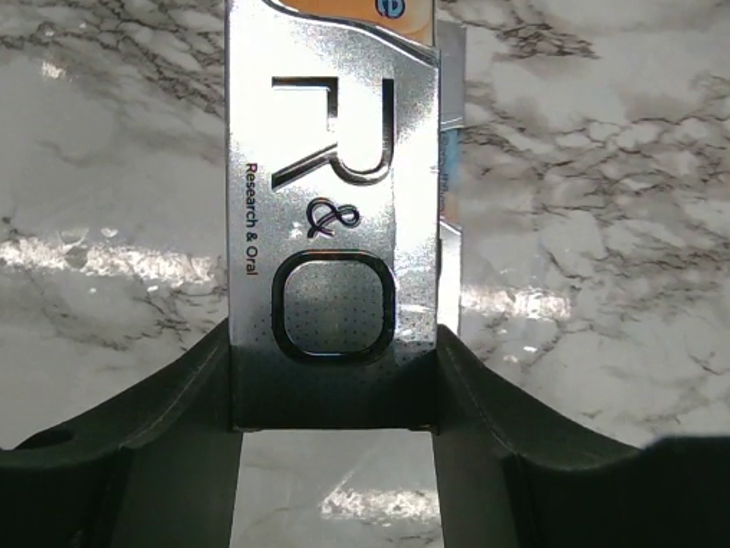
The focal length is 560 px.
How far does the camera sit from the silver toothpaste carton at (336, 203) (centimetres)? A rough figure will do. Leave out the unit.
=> 12
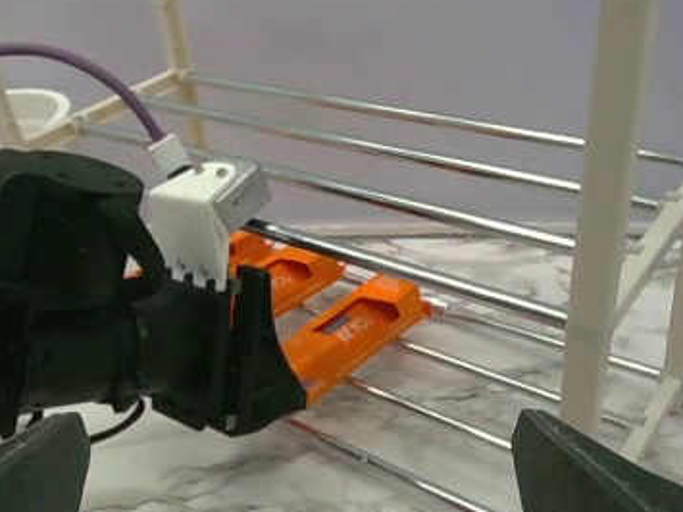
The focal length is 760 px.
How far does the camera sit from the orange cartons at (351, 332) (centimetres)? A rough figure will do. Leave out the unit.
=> 56
